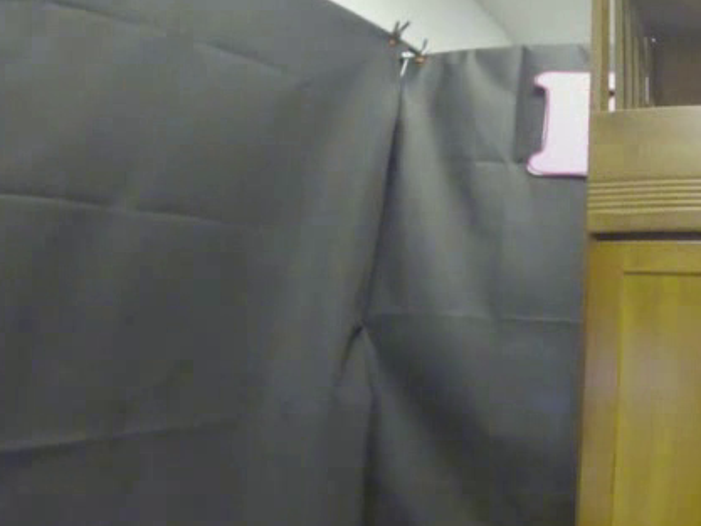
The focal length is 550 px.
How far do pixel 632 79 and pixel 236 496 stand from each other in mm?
937

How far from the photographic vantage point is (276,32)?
995 mm

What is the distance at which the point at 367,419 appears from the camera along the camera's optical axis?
103.3cm

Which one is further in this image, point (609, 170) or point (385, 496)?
point (385, 496)

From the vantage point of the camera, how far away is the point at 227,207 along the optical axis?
940 mm

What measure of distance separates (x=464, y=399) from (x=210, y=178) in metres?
0.64

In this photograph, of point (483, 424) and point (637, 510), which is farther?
point (483, 424)

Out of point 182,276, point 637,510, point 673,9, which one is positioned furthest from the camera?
point 182,276

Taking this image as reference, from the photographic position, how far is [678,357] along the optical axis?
1.136ft

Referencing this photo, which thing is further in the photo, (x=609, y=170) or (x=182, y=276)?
(x=182, y=276)

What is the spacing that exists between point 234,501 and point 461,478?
42.6cm

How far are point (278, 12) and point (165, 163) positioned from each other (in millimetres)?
415

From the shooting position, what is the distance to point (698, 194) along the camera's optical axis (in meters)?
0.36

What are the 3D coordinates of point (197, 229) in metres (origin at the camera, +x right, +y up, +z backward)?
(-0.266, 0.075, -0.901)

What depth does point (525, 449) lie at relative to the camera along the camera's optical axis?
83.3 cm

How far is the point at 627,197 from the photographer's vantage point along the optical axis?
0.40m

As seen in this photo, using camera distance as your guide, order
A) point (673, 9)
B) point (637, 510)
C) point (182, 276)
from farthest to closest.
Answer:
point (182, 276) → point (673, 9) → point (637, 510)

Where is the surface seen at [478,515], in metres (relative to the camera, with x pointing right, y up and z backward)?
(0.209, -0.517, -0.857)

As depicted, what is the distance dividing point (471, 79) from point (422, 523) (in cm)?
103.3

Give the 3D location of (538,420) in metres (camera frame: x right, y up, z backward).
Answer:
(0.313, -0.304, -0.831)

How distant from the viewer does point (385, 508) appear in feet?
3.16

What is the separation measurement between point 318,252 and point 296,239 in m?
0.06

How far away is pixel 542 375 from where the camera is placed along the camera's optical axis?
0.85m
